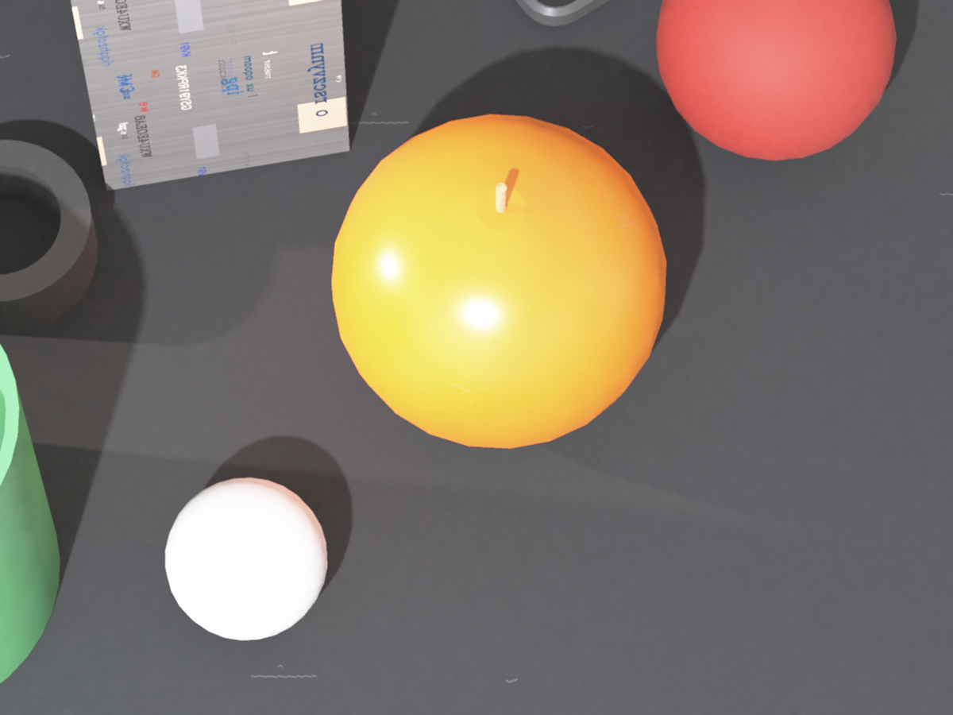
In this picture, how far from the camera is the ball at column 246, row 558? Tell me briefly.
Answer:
It's roughly 83.1 centimeters from the lens.
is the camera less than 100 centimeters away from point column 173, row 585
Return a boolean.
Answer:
True
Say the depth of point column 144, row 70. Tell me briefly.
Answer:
Roughly 86.7 centimeters.
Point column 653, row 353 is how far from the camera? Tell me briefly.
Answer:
Estimated at 89.8 centimeters.
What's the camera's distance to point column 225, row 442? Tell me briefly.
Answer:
88.7 centimeters, roughly.
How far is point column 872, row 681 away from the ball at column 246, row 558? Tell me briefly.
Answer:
About 16.0 centimeters.
